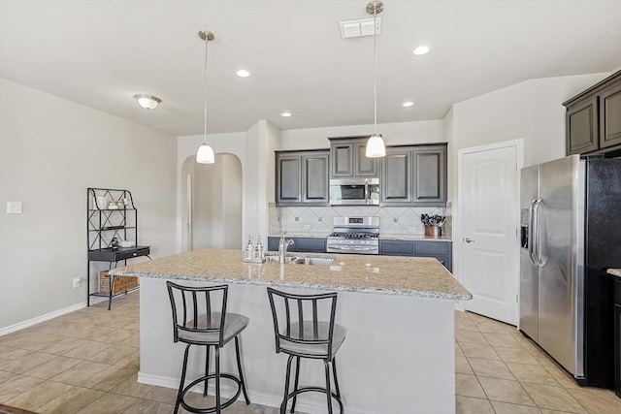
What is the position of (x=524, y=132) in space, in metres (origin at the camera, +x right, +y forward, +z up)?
(2.30, 3.34, 0.80)

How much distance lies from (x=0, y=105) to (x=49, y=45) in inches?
49.0

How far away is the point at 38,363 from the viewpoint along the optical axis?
262cm

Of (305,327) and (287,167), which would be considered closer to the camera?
(305,327)

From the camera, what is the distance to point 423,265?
227 centimetres

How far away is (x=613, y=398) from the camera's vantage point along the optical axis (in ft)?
7.07

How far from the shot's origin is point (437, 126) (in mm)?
4727

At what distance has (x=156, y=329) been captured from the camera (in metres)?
2.31

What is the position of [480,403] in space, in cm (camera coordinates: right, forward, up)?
(115, 210, -134)

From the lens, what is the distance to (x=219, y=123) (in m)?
4.86

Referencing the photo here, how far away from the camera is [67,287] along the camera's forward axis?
3.82 meters

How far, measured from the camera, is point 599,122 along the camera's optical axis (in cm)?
268

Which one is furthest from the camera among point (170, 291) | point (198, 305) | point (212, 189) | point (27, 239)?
point (212, 189)

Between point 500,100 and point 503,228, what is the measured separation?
1443mm

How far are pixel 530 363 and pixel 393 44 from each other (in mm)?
2911

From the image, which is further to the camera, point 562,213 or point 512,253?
point 512,253

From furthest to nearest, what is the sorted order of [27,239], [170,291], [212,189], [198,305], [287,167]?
[212,189]
[287,167]
[27,239]
[198,305]
[170,291]

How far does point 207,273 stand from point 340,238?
105 inches

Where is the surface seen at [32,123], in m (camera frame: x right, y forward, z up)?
(-3.07, 3.43, 0.92)

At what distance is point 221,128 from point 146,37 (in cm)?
276

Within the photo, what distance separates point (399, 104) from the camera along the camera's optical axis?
4.01m

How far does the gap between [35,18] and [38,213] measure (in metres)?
2.23

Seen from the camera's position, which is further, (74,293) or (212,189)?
(212,189)
